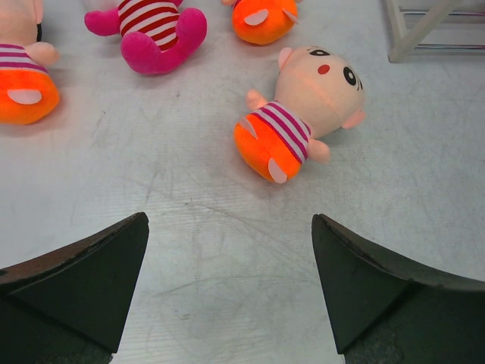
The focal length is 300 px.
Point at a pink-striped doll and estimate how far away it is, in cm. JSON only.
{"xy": [161, 37], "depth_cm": 35.2}
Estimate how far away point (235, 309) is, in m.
0.35
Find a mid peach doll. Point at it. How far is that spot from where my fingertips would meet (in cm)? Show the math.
Where the fingertips would meet: pixel (230, 219), depth ≈ 14.9 cm
Mid peach doll: pixel (319, 100), depth ≈ 31.7 cm
Ahead = object depth - fingertip depth = 31.7 - 14.9 = 16.8 cm
Right of the fingertips ≈ 8.9 cm
Down from the fingertips ≈ -10.8 cm
Straight-line distance = sqrt(ahead^2 + right^2 + down^2) = sqrt(16.8^2 + 8.9^2 + (-10.8)^2) = 21.9 cm
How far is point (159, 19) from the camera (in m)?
0.35
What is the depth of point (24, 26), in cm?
33.0
